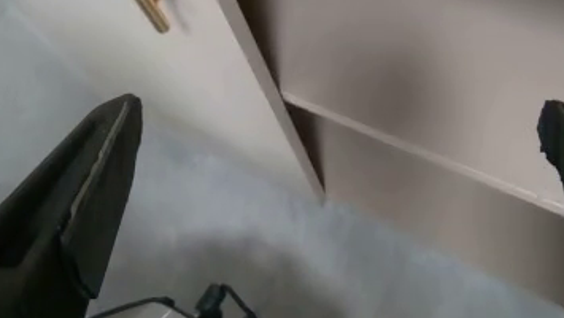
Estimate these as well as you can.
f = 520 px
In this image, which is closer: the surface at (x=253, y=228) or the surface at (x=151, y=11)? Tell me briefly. Closer: the surface at (x=151, y=11)
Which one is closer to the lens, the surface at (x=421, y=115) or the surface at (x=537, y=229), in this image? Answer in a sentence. The surface at (x=421, y=115) is nearer the lens.
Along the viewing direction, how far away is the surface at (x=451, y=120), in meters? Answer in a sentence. The depth is 0.471 meters.
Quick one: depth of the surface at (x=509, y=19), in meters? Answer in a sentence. I'd say 0.497 meters.
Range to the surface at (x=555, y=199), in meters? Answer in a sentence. I'd say 0.422 meters.
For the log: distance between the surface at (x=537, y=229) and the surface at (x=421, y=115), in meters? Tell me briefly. Roughly 0.305 meters in a straight line.
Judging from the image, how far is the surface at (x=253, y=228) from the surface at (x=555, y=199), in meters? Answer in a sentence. The distance is about 0.562 meters.
